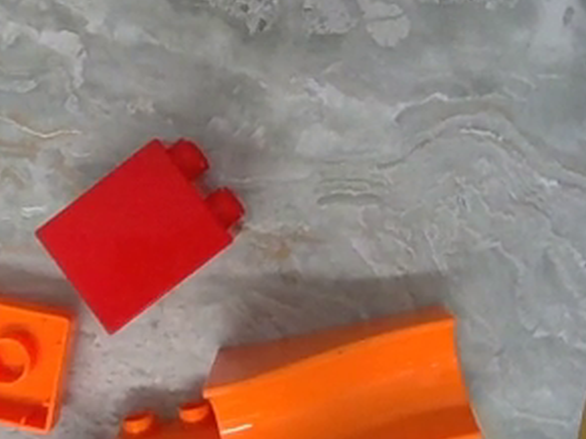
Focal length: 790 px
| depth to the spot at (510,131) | 9in |
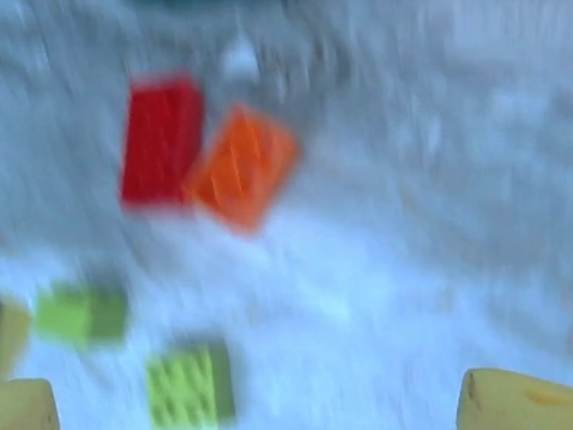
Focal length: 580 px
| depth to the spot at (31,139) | 13in |
